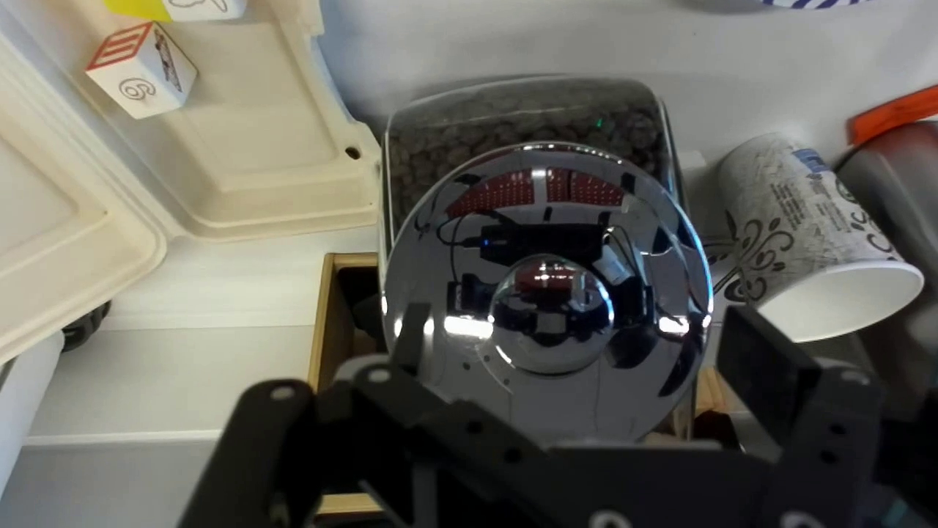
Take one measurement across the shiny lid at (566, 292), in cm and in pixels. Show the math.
Actual span ≈ 12.6 cm
Opposite edges: (407, 218), (701, 356)
Span in the image = sqrt((701 - 407)^2 + (356 - 218)^2) = 325 px
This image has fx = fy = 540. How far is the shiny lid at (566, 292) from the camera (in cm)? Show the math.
Distance from the camera = focal length * actual span / span in the image = 540 * 12.6 / 325 = 20.9 cm
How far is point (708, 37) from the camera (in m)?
0.287
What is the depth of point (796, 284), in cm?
28.6
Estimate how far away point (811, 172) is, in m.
0.321
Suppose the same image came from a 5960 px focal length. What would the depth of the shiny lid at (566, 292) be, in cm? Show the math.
Distance from the camera = focal length * actual span / span in the image = 5960 * 12.6 / 325 = 231.1 cm
